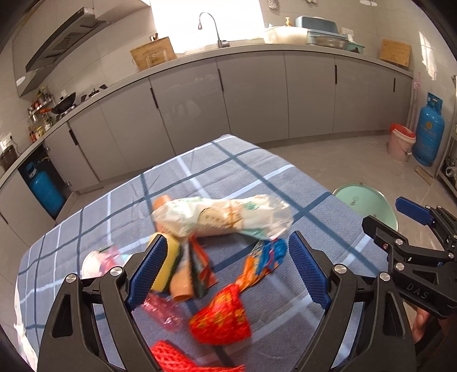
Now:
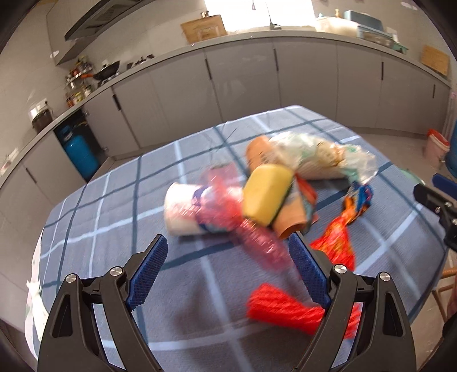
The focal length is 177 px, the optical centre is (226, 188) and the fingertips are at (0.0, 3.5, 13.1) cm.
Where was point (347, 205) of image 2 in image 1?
[246, 269]
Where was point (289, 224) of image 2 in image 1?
[176, 294]
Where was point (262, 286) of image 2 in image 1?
[158, 342]
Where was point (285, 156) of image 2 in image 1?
[170, 226]
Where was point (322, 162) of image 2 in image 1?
[212, 226]
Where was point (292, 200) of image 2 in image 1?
[181, 269]
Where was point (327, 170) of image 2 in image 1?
[226, 230]
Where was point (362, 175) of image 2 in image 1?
[269, 232]
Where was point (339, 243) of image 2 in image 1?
[221, 316]
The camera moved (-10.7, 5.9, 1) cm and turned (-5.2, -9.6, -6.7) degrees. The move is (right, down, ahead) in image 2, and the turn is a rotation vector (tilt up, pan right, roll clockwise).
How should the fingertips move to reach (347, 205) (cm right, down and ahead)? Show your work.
Match in image 1: (246, 269)
Lens distortion: too large to triangulate
Depth by eye: about 18.0 cm
Right of the camera: about 15.0 cm
Down from the camera: about 2.2 cm
Offset = (right, down, depth) - fingertips = (15.0, 2.2, 18.0) - (0.0, 3.5, 13.1) = (15.0, -1.3, 4.9) cm
Is that point where the fingertips would close? no
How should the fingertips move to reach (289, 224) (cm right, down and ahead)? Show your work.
Match in image 1: (176, 294)
Lens distortion: too large to triangulate
Depth by eye: about 17.7 cm
Right of the camera: about 6.7 cm
Down from the camera: about 3.8 cm
Offset = (right, down, depth) - fingertips = (6.7, 3.8, 17.7) - (0.0, 3.5, 13.1) = (6.7, 0.3, 4.6) cm
Is that point where the fingertips would close? no
